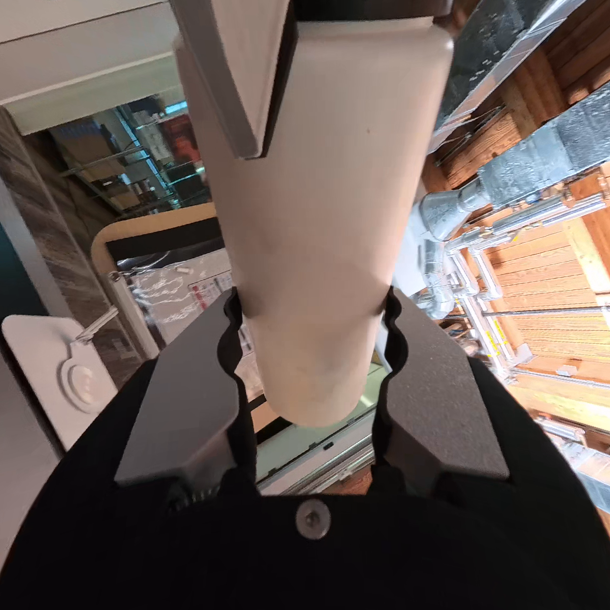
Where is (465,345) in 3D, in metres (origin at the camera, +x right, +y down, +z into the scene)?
(1.810, 0.454, 3.271)

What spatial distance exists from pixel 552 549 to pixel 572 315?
3407 millimetres

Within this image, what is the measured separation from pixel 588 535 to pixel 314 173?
8.9 cm

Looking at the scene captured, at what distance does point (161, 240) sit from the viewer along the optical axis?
0.43 metres

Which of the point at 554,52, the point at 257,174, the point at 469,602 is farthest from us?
the point at 554,52

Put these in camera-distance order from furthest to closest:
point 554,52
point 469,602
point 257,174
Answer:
point 554,52 > point 257,174 > point 469,602

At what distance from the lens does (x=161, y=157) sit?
3.23m

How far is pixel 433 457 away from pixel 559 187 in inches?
96.65

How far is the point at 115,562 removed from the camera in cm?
4.6

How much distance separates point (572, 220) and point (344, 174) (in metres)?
2.67

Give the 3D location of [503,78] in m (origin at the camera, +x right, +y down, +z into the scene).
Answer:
(1.220, -1.385, 1.804)

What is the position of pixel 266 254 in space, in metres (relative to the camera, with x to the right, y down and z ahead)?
(-0.011, -0.016, 0.093)

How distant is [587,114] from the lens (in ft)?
4.59

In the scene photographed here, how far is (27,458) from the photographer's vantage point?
1.031ft

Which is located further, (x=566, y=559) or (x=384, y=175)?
(x=384, y=175)

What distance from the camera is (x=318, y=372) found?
13.0 cm

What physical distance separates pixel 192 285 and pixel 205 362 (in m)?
0.37

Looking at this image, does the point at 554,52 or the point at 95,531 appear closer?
the point at 95,531

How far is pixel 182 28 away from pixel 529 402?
3545 mm

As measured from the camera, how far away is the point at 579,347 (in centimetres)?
260.3

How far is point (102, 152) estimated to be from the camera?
10.128ft

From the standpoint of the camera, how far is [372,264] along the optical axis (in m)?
0.10

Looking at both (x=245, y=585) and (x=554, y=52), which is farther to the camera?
(x=554, y=52)
